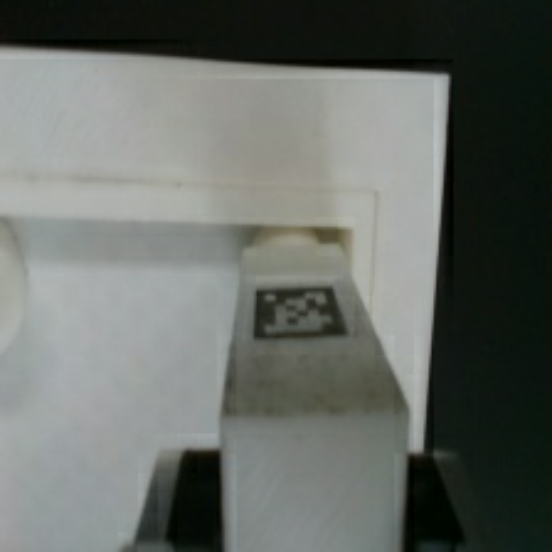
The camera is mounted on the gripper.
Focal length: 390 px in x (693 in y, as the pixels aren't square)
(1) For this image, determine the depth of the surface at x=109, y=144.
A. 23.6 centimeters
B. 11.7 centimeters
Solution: B
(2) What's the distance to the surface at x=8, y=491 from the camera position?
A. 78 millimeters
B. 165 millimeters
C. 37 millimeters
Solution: B
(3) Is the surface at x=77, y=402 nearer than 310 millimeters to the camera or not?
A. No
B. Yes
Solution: B
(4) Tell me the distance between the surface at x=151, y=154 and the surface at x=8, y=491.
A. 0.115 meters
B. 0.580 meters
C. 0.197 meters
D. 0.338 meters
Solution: A
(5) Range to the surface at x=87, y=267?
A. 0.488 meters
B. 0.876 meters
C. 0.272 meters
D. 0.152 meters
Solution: D
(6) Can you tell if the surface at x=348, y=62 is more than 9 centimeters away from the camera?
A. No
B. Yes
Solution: B
